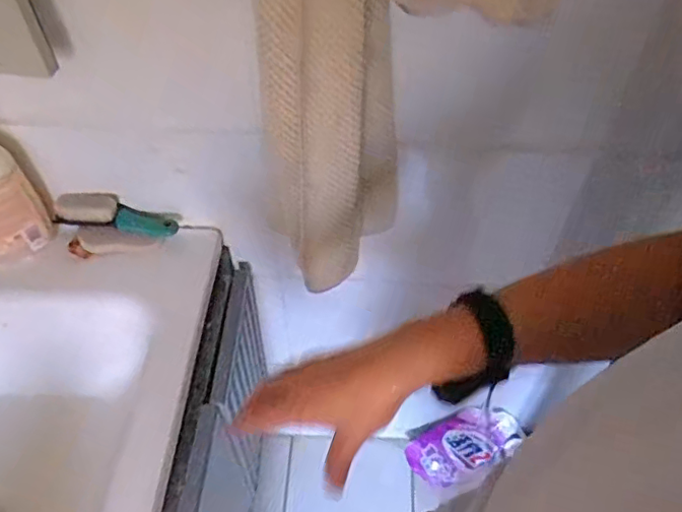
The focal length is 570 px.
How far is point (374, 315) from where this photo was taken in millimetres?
1043

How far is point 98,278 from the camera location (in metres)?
0.85

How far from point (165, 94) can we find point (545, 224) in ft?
1.90

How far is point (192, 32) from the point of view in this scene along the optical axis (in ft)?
2.06

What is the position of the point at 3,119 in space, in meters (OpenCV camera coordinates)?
(-0.423, -0.171, 0.744)

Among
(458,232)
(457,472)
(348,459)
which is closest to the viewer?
(348,459)

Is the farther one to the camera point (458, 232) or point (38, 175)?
point (458, 232)

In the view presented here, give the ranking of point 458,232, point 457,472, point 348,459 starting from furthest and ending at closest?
point 457,472
point 458,232
point 348,459

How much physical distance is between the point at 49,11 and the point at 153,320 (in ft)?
1.42

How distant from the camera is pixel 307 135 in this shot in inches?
23.08

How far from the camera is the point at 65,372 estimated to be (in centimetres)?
82.8

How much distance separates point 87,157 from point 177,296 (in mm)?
231

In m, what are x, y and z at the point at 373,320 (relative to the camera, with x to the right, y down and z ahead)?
(0.062, 0.119, 1.054)

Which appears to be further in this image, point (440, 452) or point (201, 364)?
point (440, 452)

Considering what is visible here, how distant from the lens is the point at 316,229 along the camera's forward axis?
0.70 m

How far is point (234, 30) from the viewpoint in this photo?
612 mm

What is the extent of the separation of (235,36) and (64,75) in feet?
0.74

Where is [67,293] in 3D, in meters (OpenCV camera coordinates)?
(-0.386, 0.053, 0.832)

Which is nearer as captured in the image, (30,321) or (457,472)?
(30,321)

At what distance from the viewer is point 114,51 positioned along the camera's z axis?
666 millimetres

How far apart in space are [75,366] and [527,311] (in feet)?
2.20

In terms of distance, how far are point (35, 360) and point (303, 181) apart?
47.8cm

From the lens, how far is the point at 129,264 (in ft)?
2.81
